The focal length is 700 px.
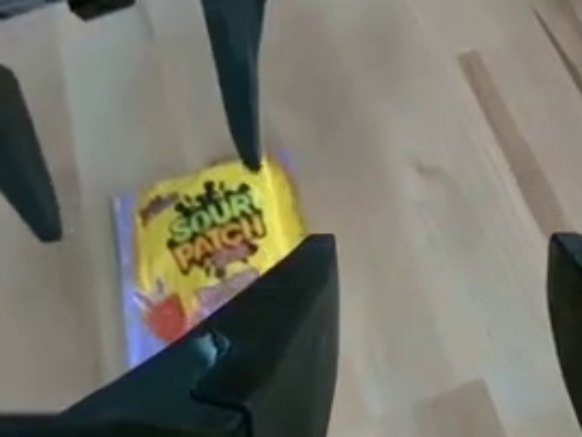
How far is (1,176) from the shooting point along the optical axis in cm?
23.5

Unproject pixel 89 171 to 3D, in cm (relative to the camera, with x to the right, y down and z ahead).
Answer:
(-8.8, -2.2, 32.8)

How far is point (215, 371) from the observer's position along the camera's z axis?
0.068 metres

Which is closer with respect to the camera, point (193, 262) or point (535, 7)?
point (193, 262)

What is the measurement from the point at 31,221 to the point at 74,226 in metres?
0.081

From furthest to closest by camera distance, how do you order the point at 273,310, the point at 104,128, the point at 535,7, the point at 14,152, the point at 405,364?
the point at 104,128
the point at 535,7
the point at 405,364
the point at 14,152
the point at 273,310

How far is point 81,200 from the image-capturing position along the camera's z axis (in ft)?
1.059

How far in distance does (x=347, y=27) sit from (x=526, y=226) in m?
0.129

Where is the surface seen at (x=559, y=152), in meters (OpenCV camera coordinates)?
(0.113, -0.027, 0.283)

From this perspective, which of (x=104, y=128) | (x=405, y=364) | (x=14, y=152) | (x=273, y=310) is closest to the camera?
(x=273, y=310)

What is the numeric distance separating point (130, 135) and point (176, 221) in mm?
58

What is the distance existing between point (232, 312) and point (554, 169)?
23.4 cm

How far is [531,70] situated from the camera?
0.301 m

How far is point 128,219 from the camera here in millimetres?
311

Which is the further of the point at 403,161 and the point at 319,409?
the point at 403,161

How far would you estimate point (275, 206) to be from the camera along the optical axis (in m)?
0.292

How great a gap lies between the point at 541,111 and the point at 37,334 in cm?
22.7

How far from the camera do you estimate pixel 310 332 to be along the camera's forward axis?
80mm

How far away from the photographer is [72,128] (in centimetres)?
33.9

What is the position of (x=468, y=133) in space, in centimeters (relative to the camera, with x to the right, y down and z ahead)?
(7.7, -3.7, 29.6)

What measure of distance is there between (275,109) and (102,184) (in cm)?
8.2

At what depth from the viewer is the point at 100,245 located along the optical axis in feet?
1.025
